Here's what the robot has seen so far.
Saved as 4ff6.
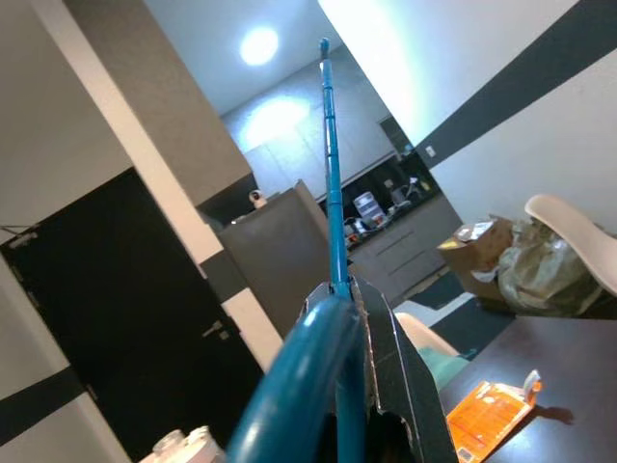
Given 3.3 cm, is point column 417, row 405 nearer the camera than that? no
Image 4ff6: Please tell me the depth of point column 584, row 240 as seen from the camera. around 110.4 cm
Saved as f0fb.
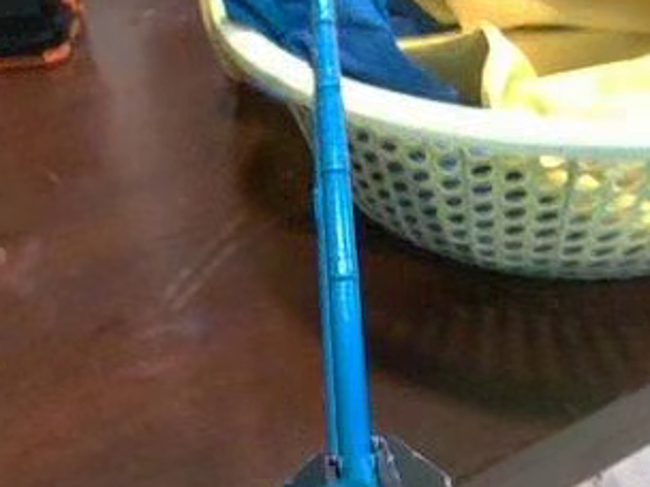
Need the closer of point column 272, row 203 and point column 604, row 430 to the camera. point column 604, row 430
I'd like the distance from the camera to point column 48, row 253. around 34.9 cm
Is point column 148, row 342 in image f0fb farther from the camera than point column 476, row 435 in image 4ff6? no
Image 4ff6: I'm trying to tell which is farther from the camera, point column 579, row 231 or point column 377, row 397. point column 579, row 231
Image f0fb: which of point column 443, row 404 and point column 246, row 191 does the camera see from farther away point column 246, row 191
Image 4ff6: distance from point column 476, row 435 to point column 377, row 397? around 53.3 cm
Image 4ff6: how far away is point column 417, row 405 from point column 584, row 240 around 128.4 cm
